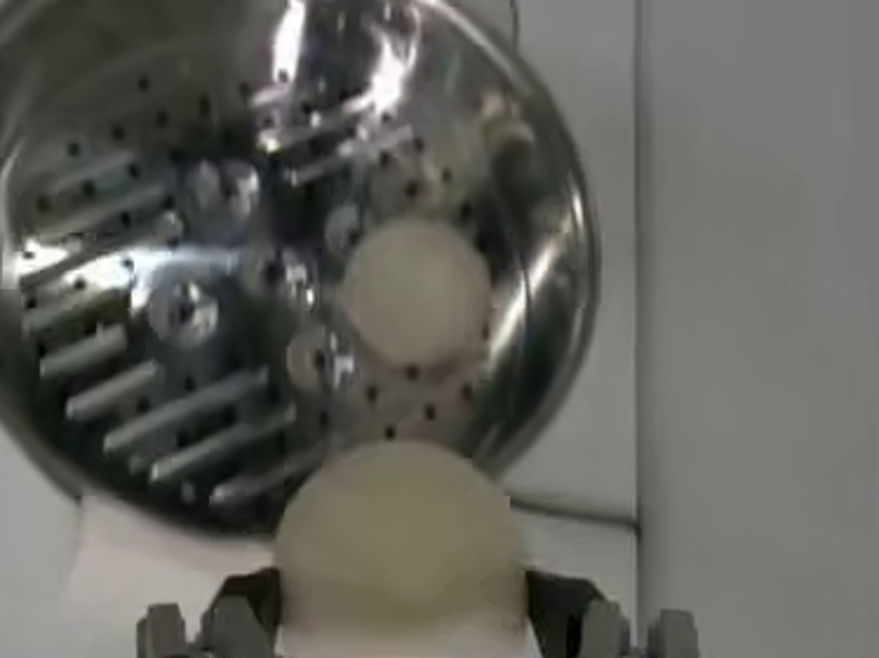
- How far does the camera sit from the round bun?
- 36.8 centimeters.
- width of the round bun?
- 7.0 centimeters.
